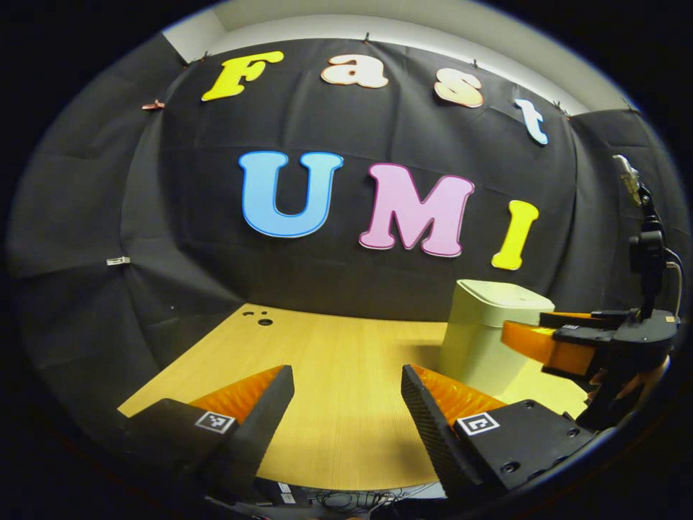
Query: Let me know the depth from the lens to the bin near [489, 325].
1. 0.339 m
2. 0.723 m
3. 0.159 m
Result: 1
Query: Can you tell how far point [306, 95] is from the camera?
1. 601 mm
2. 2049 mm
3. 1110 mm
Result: 1
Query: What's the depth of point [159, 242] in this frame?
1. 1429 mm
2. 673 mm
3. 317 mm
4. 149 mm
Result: 2
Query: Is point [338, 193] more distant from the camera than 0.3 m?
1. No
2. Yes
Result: 2
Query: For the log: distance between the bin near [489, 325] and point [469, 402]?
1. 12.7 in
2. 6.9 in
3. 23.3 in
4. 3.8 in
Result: 1
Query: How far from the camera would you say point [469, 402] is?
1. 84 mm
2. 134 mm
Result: 1
